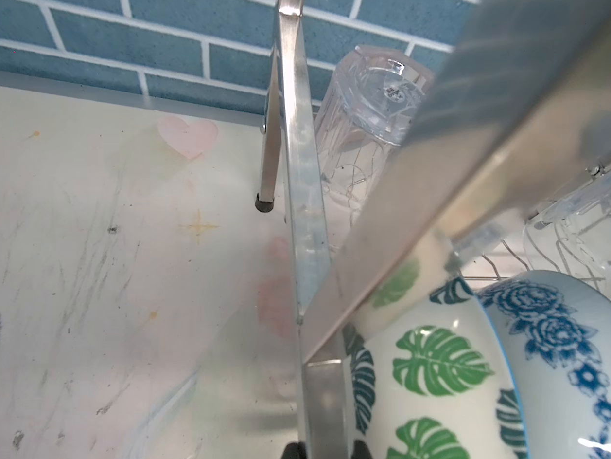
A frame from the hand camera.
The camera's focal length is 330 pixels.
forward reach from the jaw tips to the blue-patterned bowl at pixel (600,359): 1.3 in
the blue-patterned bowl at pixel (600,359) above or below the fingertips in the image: above
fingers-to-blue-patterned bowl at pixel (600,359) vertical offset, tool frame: 0.1 in up
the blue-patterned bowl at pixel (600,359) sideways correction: 4.2 in right
